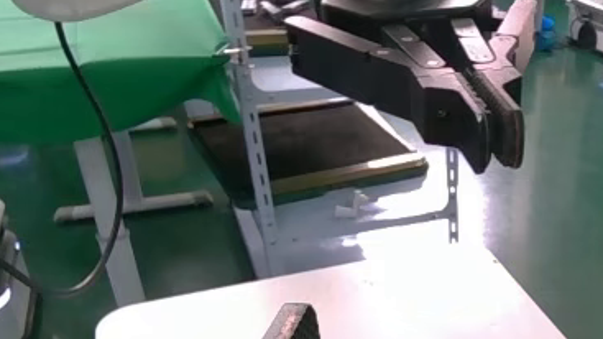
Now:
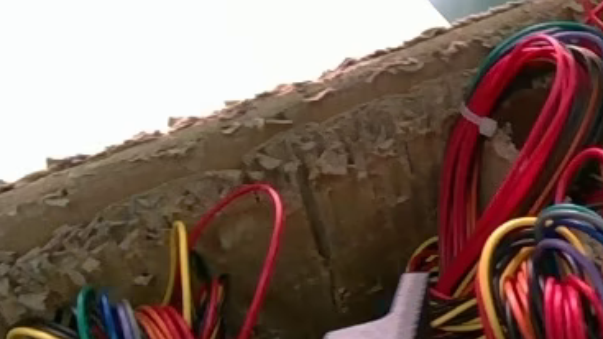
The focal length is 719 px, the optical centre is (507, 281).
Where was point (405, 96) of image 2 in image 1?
out of view
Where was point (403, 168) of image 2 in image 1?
out of view
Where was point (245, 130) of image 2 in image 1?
out of view
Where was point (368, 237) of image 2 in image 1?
out of view
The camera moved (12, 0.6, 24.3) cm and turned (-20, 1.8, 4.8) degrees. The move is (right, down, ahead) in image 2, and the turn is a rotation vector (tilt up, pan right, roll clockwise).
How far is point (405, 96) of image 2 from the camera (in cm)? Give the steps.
Same point in image 1: out of view, so can't triangulate
Depth by eye ≈ 21.9 cm
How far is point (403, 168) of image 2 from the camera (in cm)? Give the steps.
Same point in image 1: out of view, so can't triangulate
Depth by eye ≈ 23.4 cm
